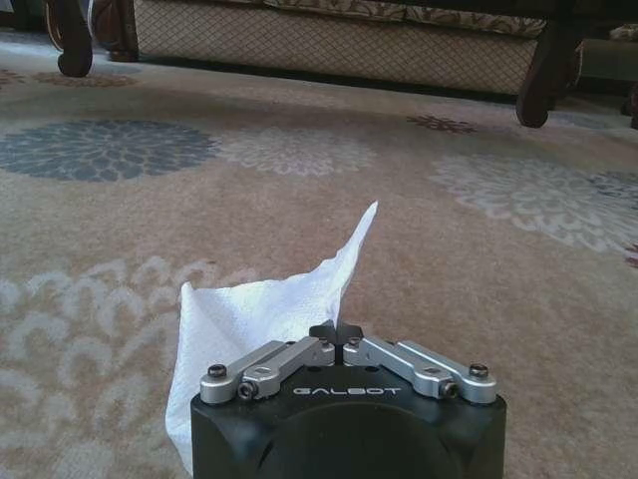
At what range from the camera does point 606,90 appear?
238.5cm

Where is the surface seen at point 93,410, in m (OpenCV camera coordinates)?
(-0.141, 0.107, 0.246)

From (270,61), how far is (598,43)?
1964 millimetres

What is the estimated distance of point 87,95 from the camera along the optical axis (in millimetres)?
1037

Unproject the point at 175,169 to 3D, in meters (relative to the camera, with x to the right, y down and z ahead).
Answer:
(-0.223, -0.117, 0.627)

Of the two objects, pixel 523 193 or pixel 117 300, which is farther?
pixel 523 193

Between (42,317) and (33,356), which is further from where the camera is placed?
(42,317)

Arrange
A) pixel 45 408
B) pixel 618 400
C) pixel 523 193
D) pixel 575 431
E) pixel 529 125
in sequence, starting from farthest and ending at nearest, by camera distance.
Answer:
pixel 529 125 > pixel 523 193 > pixel 618 400 > pixel 575 431 > pixel 45 408

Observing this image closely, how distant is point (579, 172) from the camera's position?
0.837m

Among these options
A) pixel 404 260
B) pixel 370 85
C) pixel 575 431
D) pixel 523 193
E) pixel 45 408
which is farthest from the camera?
pixel 370 85

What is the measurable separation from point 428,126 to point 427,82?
2.000 feet

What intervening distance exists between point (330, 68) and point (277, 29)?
0.256 metres

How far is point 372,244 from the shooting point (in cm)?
47.0

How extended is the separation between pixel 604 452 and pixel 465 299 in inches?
6.36

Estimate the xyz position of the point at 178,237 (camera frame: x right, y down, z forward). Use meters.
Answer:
(-0.154, -0.006, 0.444)

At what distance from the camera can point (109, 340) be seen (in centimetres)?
29.8

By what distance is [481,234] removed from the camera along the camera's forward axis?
1.714 ft

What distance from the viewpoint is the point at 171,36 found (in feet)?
5.221

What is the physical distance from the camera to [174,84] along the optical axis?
1307 millimetres

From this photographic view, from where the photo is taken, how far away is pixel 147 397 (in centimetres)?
25.8

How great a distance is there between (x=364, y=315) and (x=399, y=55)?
1.480 m

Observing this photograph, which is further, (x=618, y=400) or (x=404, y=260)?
(x=404, y=260)

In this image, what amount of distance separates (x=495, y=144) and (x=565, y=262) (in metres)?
0.603
